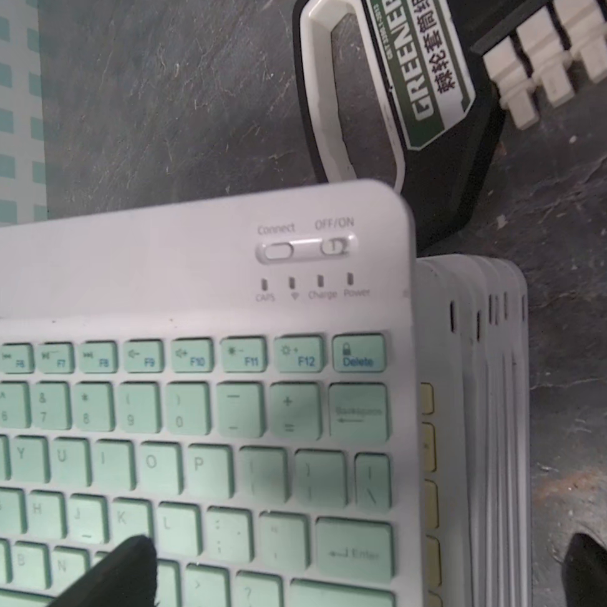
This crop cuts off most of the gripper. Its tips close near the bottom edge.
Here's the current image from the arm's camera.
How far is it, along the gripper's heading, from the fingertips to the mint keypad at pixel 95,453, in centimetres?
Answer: 3.5cm.
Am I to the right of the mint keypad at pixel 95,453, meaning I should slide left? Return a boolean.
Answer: True
